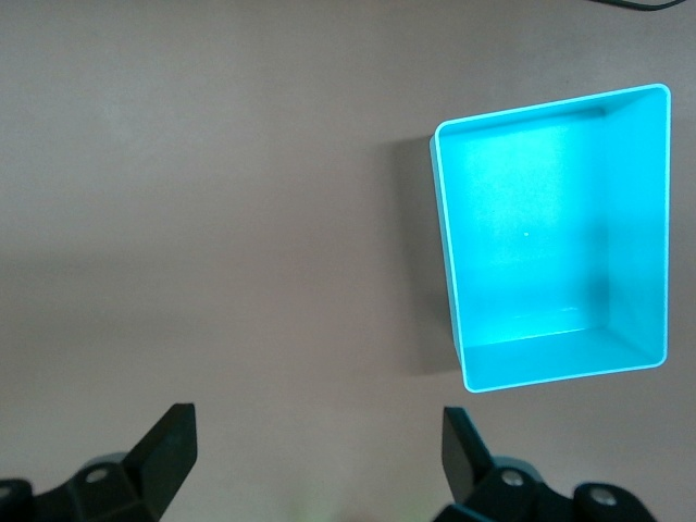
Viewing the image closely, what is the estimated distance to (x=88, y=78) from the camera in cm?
52.1

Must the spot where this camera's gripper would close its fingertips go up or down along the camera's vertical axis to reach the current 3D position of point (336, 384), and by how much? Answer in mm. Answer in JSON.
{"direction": "down", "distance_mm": 118}

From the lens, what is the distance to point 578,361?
51.9 centimetres

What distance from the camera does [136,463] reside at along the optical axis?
4.46 inches

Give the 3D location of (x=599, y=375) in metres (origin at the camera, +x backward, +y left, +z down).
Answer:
(-0.605, -0.361, 0.164)

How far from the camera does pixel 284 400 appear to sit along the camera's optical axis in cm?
62.2

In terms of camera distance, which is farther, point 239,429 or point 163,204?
point 239,429

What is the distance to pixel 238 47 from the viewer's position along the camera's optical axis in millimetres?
511

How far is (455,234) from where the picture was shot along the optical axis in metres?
0.56

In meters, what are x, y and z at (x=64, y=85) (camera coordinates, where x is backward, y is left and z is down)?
(-0.524, 0.359, -0.223)

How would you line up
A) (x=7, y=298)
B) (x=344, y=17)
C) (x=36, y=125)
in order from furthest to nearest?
(x=7, y=298) > (x=36, y=125) > (x=344, y=17)

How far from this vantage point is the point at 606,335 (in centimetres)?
56.1

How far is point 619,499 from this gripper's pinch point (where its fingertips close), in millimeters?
100

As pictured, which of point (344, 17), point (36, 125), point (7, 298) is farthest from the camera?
point (7, 298)

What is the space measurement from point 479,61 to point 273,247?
0.35 metres

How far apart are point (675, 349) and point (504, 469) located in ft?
2.12

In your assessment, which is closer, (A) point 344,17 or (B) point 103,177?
(A) point 344,17

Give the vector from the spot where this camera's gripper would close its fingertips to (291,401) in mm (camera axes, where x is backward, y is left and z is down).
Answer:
(-459, 76, 146)

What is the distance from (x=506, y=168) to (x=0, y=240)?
0.69 m

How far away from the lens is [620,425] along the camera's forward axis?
2.041 feet

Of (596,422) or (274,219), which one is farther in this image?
(596,422)

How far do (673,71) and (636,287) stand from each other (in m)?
0.27

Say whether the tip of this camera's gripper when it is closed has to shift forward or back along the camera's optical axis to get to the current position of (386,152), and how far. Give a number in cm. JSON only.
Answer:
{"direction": "forward", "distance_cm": 37.4}

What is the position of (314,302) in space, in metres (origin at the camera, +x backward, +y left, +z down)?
(-0.586, 0.050, 0.056)

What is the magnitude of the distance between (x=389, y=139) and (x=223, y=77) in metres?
0.22

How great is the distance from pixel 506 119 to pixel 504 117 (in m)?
0.02

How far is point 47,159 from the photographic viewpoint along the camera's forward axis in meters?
0.55
